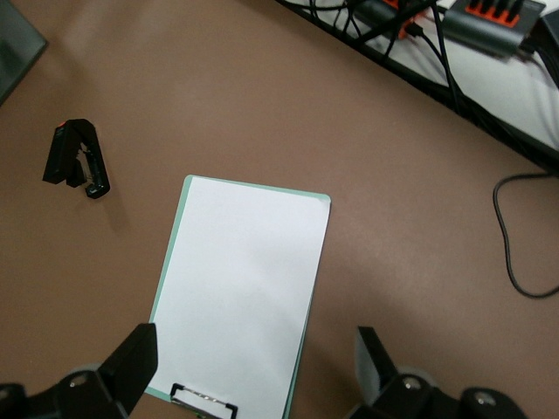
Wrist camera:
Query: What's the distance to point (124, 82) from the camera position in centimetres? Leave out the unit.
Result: 58.1
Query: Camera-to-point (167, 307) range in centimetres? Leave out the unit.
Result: 47.3
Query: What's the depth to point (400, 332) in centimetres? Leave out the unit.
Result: 38.1
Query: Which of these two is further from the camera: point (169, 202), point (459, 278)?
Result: point (169, 202)
